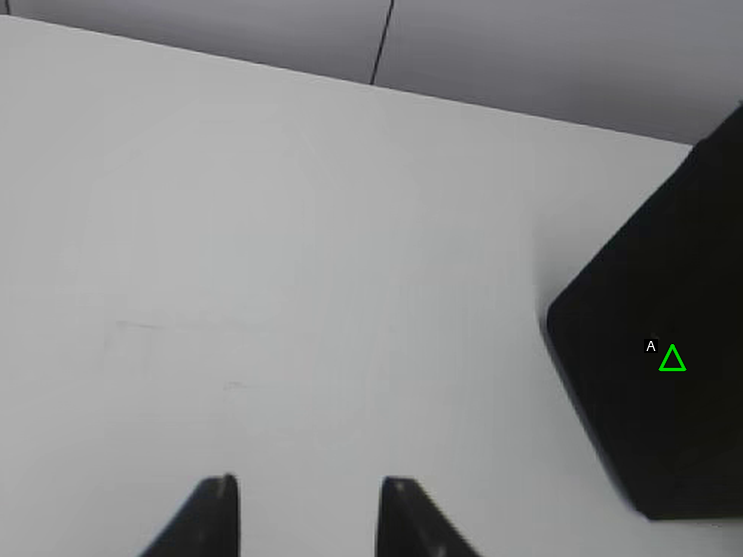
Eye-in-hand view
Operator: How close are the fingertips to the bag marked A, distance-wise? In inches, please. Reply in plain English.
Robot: Distance from the fingertips to the bag marked A: 11.9 inches.
